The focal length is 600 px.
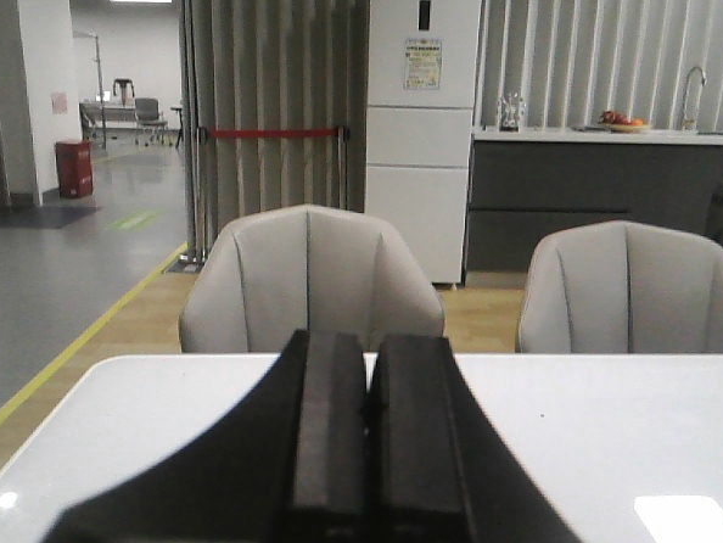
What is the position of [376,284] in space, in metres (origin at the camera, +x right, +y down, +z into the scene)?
(0.030, 0.025, 1.171)

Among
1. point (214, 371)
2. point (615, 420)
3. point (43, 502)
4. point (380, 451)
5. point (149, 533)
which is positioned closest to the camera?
point (149, 533)

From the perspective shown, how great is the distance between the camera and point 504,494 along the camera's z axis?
7.5 cm

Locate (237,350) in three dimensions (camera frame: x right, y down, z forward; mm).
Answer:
(-230, 146, 1127)

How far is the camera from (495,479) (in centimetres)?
7.8

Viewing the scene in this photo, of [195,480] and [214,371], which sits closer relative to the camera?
[195,480]

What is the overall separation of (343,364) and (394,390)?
0.012m

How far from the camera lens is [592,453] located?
2.294 feet

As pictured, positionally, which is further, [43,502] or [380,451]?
[43,502]

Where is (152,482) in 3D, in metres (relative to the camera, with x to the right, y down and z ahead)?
(-0.024, 0.024, 0.071)

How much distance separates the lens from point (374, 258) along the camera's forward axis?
3.869 ft

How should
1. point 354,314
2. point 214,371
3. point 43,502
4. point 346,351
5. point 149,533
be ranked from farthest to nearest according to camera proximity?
point 354,314 > point 214,371 > point 43,502 > point 346,351 > point 149,533

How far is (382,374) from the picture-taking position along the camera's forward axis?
10.2cm

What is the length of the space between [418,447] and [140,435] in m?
0.708

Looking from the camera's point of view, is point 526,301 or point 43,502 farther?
point 526,301

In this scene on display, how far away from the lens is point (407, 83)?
10.276 feet

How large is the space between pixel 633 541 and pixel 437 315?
1.892 feet

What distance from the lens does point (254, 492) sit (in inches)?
2.76

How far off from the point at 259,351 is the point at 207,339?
0.433 feet

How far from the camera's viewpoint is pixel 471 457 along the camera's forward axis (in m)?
0.082

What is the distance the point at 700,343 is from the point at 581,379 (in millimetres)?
364

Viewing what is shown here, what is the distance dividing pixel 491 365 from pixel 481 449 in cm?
85.1

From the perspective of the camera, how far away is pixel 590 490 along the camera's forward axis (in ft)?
2.091
